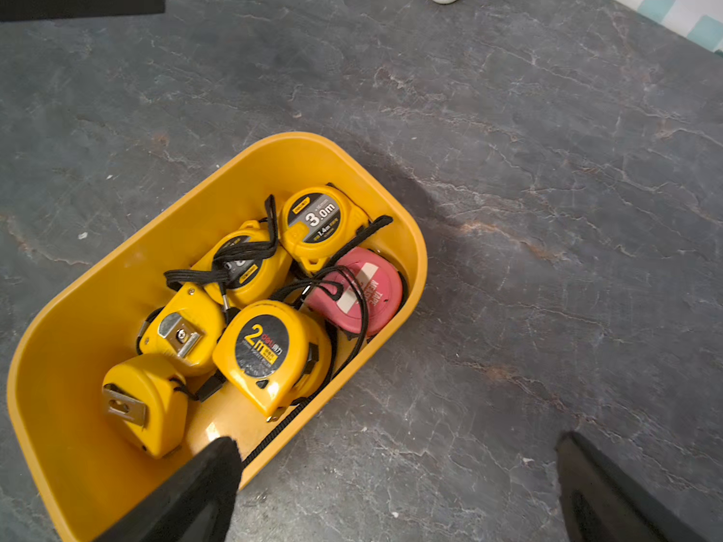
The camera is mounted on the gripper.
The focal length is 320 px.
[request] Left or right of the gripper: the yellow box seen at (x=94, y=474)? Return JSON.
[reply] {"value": "left"}
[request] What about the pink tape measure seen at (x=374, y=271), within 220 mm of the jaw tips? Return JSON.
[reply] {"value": true}
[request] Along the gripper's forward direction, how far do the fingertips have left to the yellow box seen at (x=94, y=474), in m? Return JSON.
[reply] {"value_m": 0.057}
